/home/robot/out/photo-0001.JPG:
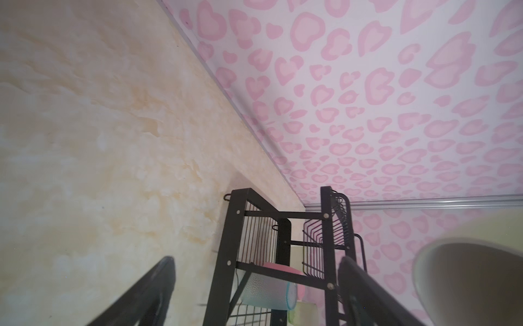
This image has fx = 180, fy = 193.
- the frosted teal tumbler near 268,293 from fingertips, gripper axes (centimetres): 3 right, 31 down, 17 forward
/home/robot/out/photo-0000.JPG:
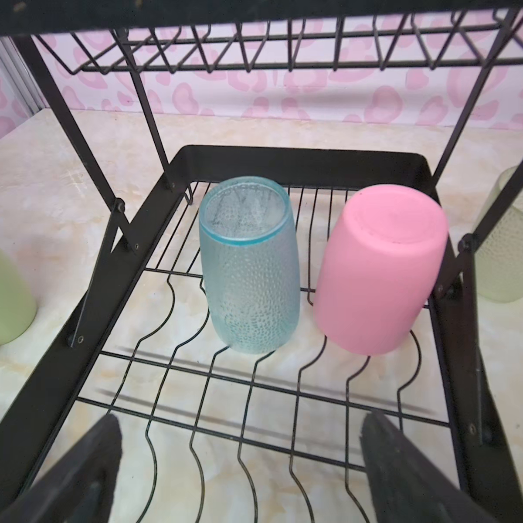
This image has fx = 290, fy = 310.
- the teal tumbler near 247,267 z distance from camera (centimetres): 17
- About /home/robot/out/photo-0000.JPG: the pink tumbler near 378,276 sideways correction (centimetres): 9 right
